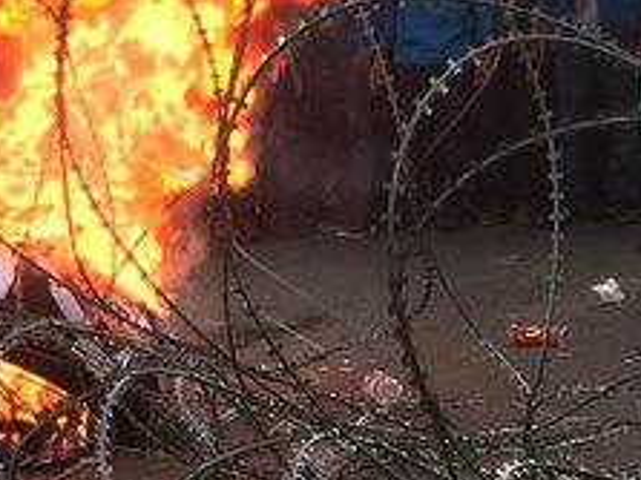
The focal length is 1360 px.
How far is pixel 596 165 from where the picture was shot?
9.18 metres

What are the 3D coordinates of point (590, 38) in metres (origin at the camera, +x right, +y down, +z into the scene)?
(0.47, -0.35, 2.37)

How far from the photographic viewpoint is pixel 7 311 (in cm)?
404

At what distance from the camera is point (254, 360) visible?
19.1 ft

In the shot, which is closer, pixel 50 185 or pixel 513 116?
pixel 50 185

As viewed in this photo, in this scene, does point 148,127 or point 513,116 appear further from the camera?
point 513,116

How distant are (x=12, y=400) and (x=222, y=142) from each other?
154cm

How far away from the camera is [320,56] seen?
9426mm

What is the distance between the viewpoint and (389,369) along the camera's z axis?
18.4ft

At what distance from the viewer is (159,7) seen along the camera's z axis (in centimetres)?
554

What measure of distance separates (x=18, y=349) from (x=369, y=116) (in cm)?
549

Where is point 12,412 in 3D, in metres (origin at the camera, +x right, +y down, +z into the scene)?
(-0.96, 0.54, 4.22)

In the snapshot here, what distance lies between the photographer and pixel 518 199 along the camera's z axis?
9.43 meters

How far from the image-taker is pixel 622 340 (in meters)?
5.74

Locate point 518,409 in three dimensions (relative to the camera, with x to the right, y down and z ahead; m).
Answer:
(0.68, 0.58, 4.66)

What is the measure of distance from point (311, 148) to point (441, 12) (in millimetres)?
1544

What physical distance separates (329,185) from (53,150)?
4718 mm

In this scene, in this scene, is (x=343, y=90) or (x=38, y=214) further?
(x=343, y=90)

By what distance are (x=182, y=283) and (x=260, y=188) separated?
2.13 metres

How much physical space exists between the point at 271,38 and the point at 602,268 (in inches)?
84.6

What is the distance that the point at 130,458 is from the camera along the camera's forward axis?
4485 mm
